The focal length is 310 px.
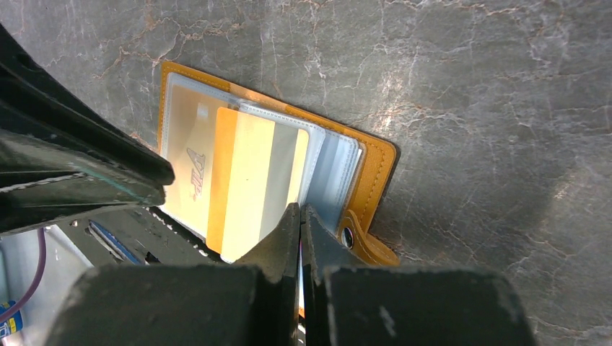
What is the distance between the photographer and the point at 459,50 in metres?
0.110

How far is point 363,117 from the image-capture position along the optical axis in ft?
0.444

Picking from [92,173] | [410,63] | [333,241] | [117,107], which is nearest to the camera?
[333,241]

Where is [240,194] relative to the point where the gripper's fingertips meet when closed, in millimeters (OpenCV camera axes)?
(-33, -5, 20)

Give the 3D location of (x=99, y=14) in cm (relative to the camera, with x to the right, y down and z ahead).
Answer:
(-16.7, -13.1, 25.2)

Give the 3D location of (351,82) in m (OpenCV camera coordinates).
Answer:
(0.021, -0.040, 0.136)

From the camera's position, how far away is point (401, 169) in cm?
12.9

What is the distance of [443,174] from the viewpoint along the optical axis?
12.0 cm

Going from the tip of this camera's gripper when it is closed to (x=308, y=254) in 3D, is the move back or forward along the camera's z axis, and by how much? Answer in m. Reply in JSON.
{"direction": "back", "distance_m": 0.062}

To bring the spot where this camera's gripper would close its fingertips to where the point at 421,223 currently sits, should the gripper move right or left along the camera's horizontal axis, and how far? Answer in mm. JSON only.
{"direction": "right", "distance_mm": 50}

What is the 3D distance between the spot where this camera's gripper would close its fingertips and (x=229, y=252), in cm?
6.1

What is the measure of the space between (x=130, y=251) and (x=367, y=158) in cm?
25.6

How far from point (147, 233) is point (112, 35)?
0.537 feet

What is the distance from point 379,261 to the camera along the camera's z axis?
13.2 cm

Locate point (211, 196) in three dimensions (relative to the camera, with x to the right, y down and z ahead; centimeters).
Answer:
(-5.5, 1.3, 18.4)

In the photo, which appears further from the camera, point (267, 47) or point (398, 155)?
point (267, 47)

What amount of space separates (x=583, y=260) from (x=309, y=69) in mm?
126

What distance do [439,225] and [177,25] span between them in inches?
7.58

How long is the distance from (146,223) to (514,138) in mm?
265

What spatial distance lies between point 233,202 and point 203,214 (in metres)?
0.030

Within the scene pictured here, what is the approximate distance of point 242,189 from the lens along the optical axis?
0.169 meters

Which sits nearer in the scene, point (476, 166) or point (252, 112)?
point (476, 166)

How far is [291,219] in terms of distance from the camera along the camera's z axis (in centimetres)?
11.8

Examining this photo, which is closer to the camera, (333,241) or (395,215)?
(333,241)

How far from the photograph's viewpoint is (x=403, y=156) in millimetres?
128

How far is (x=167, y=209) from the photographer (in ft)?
0.710

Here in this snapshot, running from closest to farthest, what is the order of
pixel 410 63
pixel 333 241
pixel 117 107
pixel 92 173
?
1. pixel 333 241
2. pixel 410 63
3. pixel 92 173
4. pixel 117 107
